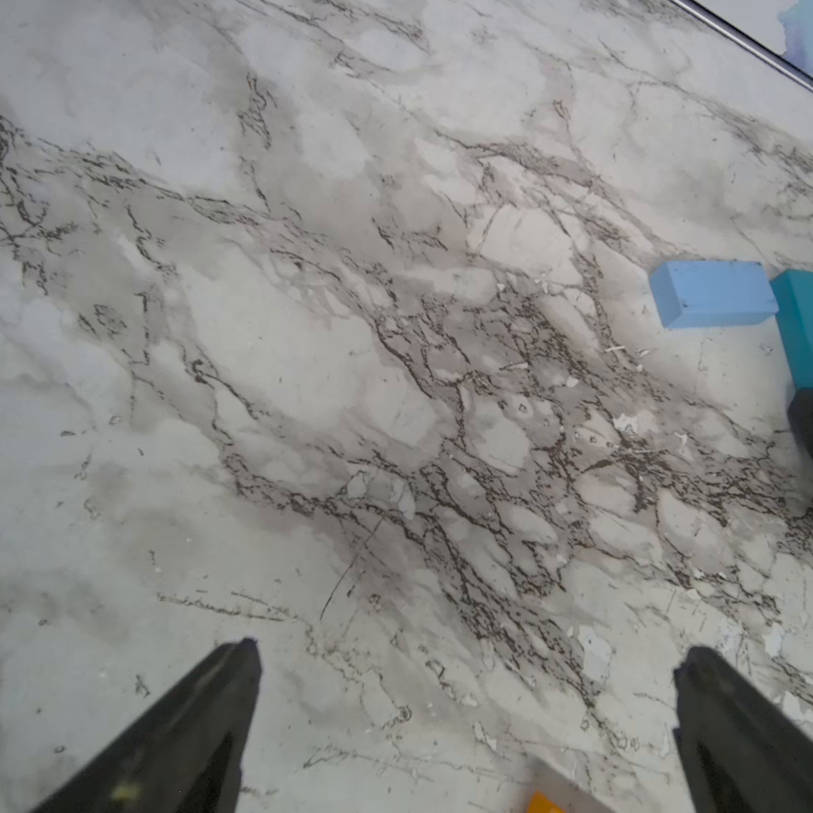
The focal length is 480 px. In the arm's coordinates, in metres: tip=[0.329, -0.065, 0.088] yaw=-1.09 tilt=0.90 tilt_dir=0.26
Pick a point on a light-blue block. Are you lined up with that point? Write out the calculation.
Light-blue block: pixel (705, 290)
Going straight down, the gripper lands at: (397, 642)
Gap right in the image ≈ 0.142 m
Gap up in the image ≈ 0.144 m
Image right, in the arm's axes = (cos(yaw), sin(yaw)) = (cos(-1.09), sin(-1.09)) = (0.462, -0.887)
Image up, in the arm's axes = (-sin(yaw), cos(yaw)) = (0.887, 0.462)
Move = gap right * image right + gap up * image up = 0.142 * (0.462, -0.887) + 0.144 * (0.887, 0.462) = (0.193, -0.059) m
Goal = tip + move = (0.329, -0.065) + (0.193, -0.059) = (0.522, -0.124) m
Length of the move = sqrt(0.193^2 + (-0.059)^2) = 0.202 m
Lined up (within 0.02 m)? 0.202 >= 0.02, so no
